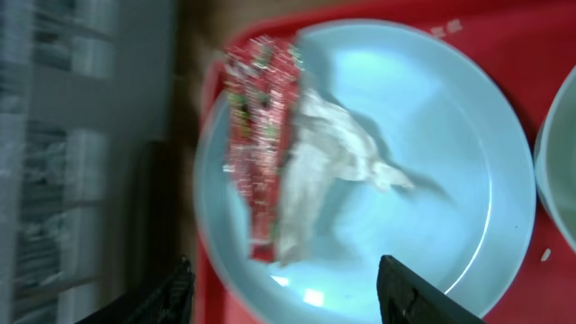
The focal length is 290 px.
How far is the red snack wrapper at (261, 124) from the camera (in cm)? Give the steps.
Physical size: about 13.8 cm
Edge pixels: (261, 37), (261, 260)
Apparent size = 260 - 37 = 223 px
Depth = focal length * physical size / apparent size = 290 * 13.8 / 223 = 17.9 cm
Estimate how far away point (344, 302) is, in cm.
17.9
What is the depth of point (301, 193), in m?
0.168
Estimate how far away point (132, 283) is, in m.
0.225
